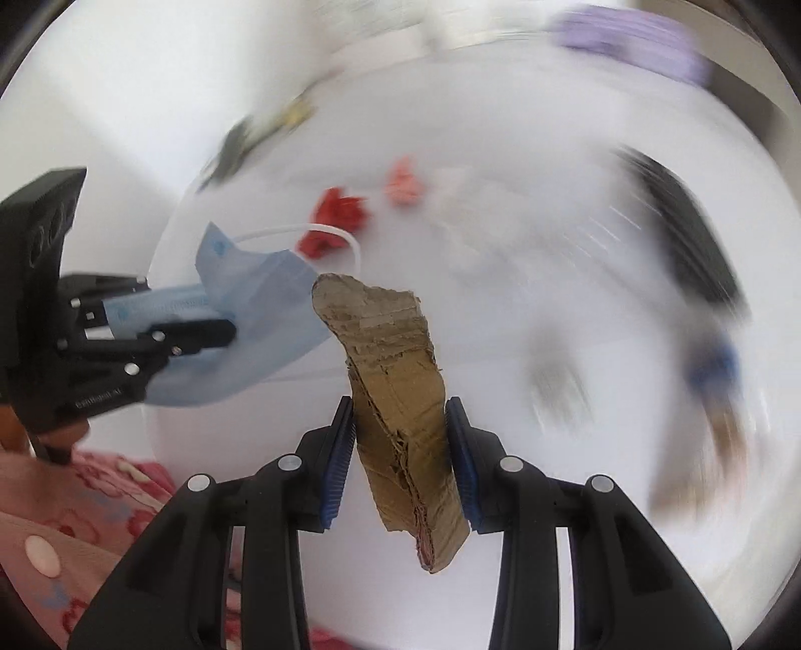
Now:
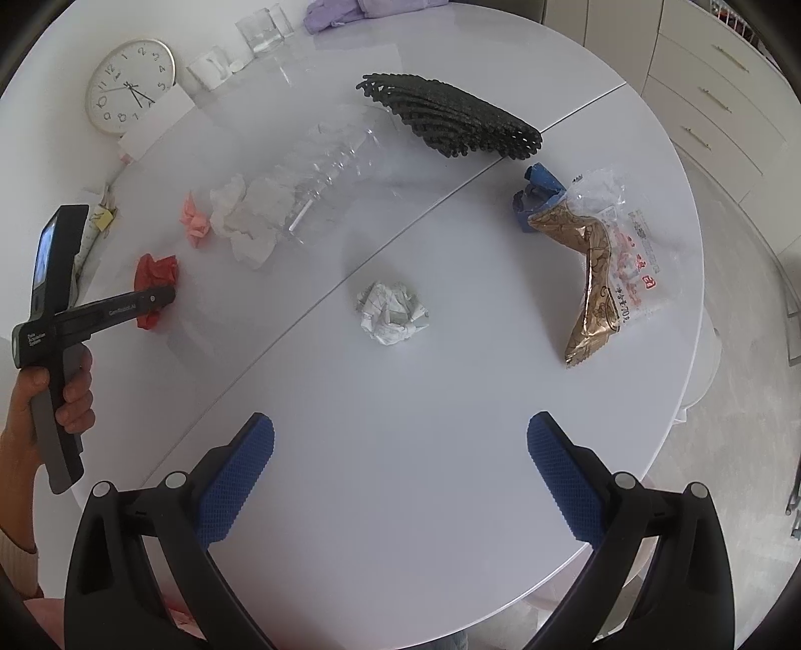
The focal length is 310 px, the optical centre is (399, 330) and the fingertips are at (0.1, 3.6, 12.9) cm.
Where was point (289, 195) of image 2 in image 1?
[520, 228]
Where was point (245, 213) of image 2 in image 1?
[471, 217]
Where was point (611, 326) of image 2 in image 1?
[697, 506]
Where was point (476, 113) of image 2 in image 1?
[712, 263]
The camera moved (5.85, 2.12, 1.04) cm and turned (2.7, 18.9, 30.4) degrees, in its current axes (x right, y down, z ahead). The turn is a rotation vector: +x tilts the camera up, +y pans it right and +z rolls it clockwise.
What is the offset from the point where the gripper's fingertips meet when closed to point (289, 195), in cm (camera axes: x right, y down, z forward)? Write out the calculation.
Match in image 1: (520, 228)
Lens distortion: too large to triangulate
Depth by eye ≈ 18.4 cm
Right of the camera ≈ -7.3 cm
Down from the camera ≈ -9.0 cm
Offset = (right, down, depth) − fingertips = (-7.3, -9.0, 18.4) − (0.1, 3.6, 12.9) = (-7.4, -12.6, 5.5) cm
If I closed now, would that point be between the fingertips? no
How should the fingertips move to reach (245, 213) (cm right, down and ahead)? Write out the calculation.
Match in image 1: (471, 217)
Lens distortion: too large to triangulate
Depth by eye ≈ 22.8 cm
Right of the camera ≈ -13.1 cm
Down from the camera ≈ -10.0 cm
Offset = (right, down, depth) − fingertips = (-13.1, -10.0, 22.8) − (0.1, 3.6, 12.9) = (-13.2, -13.6, 9.9) cm
If I closed now, would that point be between the fingertips? no
